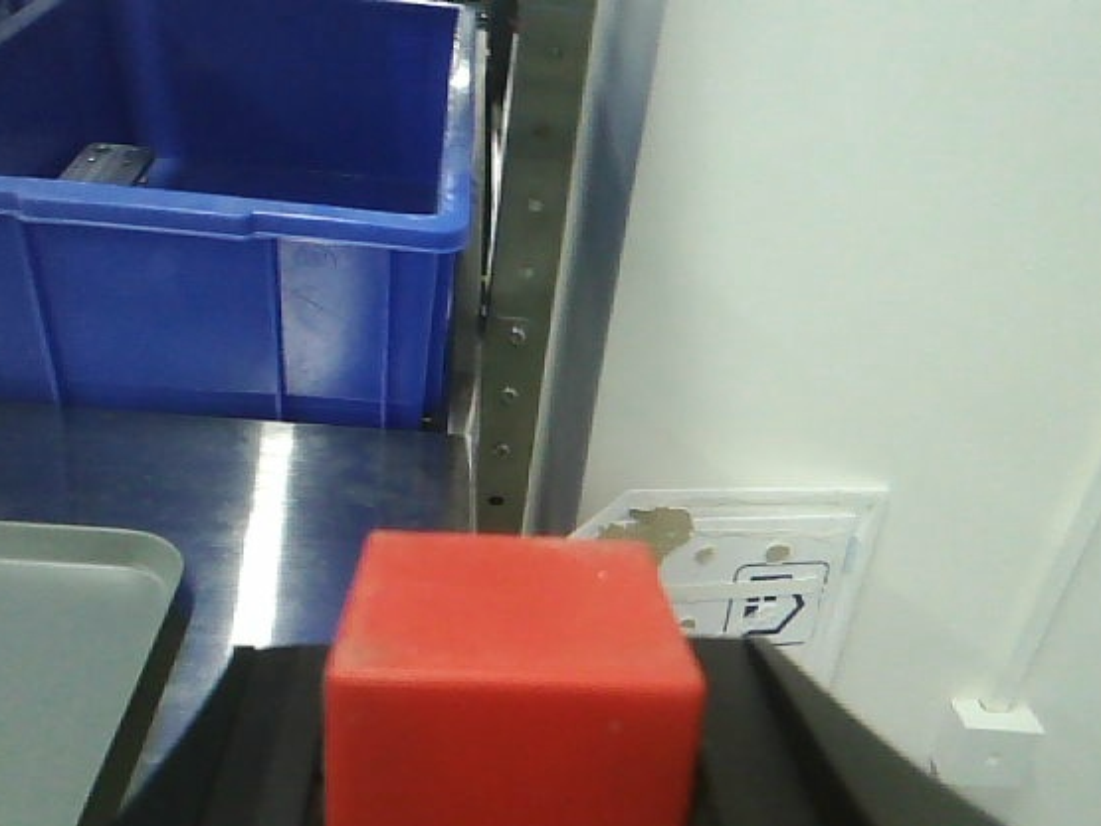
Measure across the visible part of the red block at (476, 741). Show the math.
Physical span ≈ 3.3 cm
Endpoints: (325, 741), (696, 741)
Span in the image = 696 - 325 = 371 px
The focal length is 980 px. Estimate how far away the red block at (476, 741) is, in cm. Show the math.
Depth = focal length * physical span / span in the image = 980 * 3.3 / 371 = 8.7 cm
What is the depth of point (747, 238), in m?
0.78
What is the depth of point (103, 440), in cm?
57.2
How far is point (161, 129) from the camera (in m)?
0.94
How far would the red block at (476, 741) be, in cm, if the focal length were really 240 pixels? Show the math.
Depth = focal length * physical span / span in the image = 240 * 3.3 / 371 = 2.1 cm
